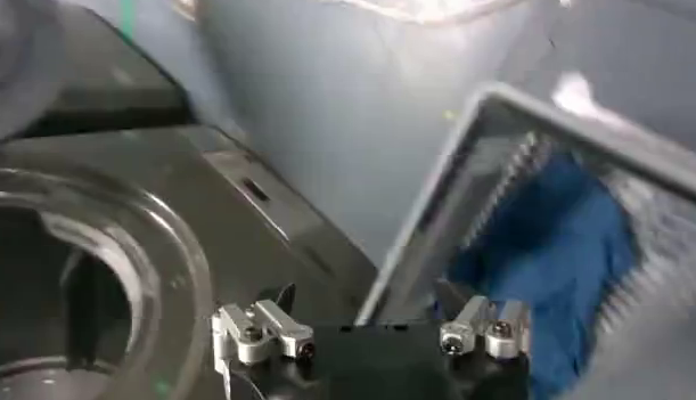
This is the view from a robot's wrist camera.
The actual distance between pixel 303,79 and pixel 265,278 is close to 35.9 centimeters.
The distance between the camera and pixel 654,105 comes out to 34.1 centimeters.
The distance between the lens and pixel 303,79 is 68.5 centimeters.
Ranking pixel 694,21 and pixel 359,147 by depth, the farther comes out as pixel 359,147.
Looking through the camera, pixel 147,117 is about 86.6 centimeters away.
From the viewpoint of this photo, pixel 299,75 is 68.7 centimeters away.
The scene depth at pixel 265,278 is 61.1 centimeters.
